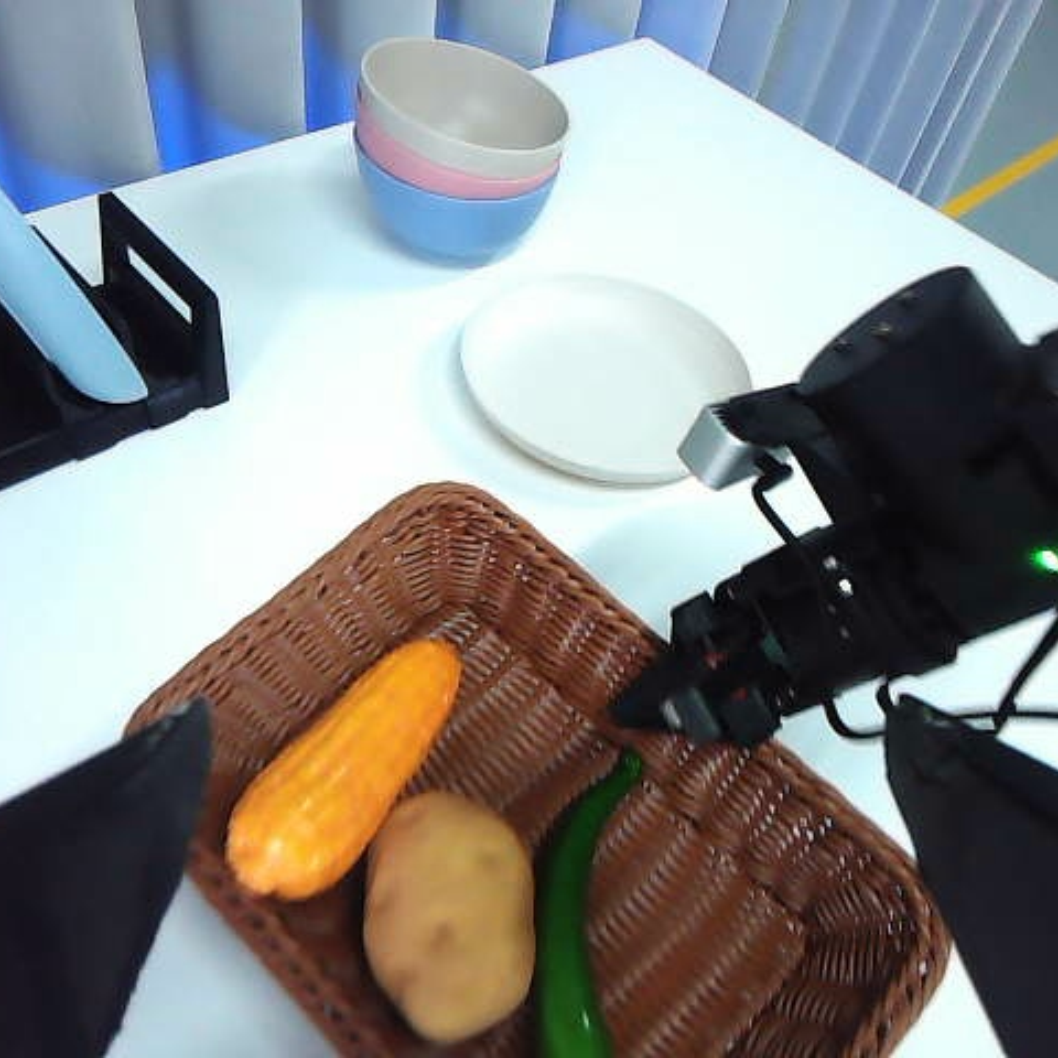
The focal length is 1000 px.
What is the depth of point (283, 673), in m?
0.453
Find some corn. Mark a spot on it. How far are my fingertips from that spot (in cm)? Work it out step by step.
Where the fingertips would meet: pixel (551, 732), depth ~ 13.3 cm
Corn: pixel (342, 761), depth ~ 41.0 cm
Forward = object depth - fingertip depth = 41.0 - 13.3 = 27.7 cm
Right of the fingertips ~ -8.5 cm
Down from the fingertips ~ 6.8 cm
Straight-line distance = sqrt(forward**2 + right**2 + down**2) = sqrt(27.7**2 + (-8.5)**2 + 6.8**2) = 29.8 cm
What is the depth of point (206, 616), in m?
0.524
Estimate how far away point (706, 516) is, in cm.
63.1
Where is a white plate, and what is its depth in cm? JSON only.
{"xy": [600, 378], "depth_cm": 69.0}
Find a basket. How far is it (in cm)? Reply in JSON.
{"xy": [384, 554], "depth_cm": 47.4}
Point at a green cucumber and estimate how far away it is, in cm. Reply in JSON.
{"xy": [569, 907], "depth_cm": 41.4}
